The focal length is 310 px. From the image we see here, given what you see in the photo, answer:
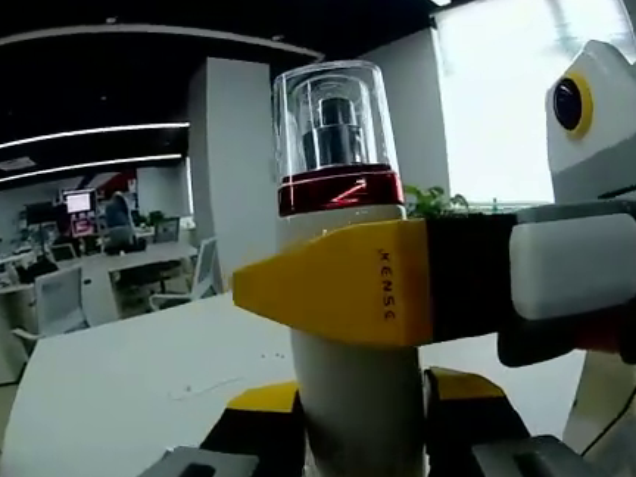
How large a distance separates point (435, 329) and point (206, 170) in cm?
311.6

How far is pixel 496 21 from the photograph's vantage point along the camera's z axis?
5.731 feet

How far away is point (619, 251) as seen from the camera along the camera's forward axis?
44 mm

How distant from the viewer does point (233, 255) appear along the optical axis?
9.999 feet

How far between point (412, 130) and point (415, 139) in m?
0.09

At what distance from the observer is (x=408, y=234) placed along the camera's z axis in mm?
62

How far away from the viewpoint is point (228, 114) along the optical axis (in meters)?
2.88

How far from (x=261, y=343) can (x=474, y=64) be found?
8.380 ft

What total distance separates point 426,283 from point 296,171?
5.6 centimetres

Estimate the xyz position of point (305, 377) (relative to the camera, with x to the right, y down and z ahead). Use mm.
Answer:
(-5, 41, 86)

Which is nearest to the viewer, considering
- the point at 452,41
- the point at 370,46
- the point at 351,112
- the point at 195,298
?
the point at 351,112

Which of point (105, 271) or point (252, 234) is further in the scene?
point (252, 234)

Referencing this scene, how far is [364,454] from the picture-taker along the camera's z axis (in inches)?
3.02

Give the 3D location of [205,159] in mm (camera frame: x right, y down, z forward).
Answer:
(-1132, -764, 2887)

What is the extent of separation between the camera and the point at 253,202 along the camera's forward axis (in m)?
3.13

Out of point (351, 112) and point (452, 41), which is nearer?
point (351, 112)

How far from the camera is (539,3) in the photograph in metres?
1.40

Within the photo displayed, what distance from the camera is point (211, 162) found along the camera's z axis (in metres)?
2.84

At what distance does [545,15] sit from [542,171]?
127.9cm

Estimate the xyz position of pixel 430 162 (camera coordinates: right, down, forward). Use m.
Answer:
(0.973, -0.664, 2.536)

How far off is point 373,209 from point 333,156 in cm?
2.1

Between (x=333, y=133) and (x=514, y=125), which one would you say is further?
(x=514, y=125)

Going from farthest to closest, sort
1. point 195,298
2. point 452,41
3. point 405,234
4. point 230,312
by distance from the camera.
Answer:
point 452,41 → point 195,298 → point 230,312 → point 405,234
